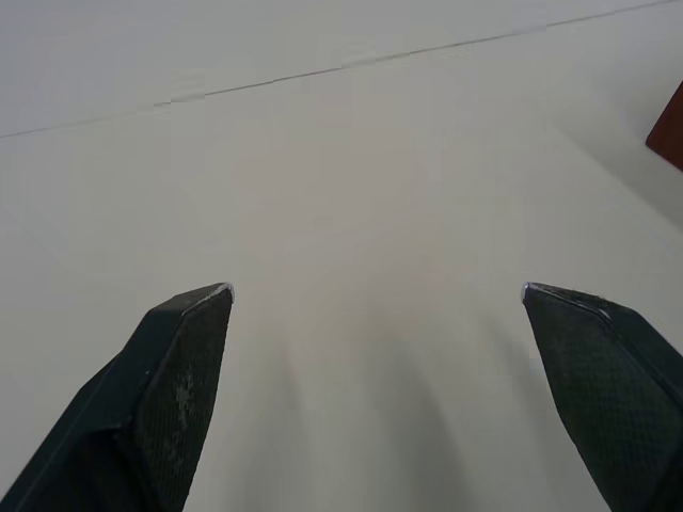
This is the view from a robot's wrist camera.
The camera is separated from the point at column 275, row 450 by 11.8 cm.
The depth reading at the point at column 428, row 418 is 12.6 cm.
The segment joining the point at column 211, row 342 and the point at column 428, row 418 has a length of 7.4 cm.
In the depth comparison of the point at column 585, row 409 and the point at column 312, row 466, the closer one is the point at column 585, row 409.
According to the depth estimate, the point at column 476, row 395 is 12.8 cm from the camera.
